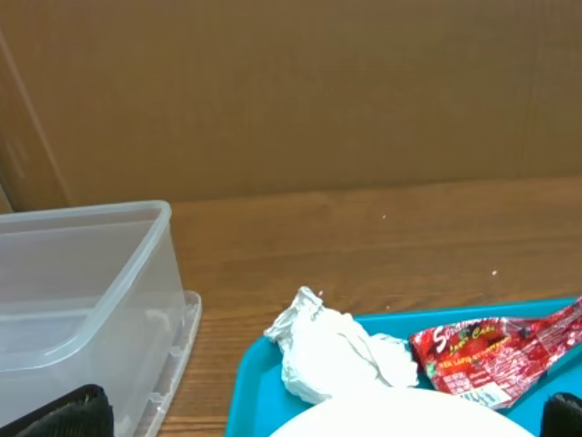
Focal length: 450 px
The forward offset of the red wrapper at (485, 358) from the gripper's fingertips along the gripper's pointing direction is 0.173 m.
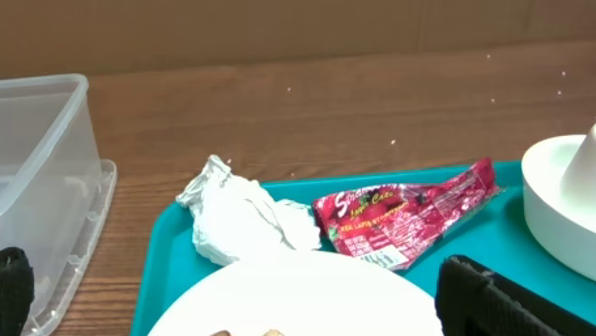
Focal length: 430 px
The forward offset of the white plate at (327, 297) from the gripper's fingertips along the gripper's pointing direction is 0.112 m.
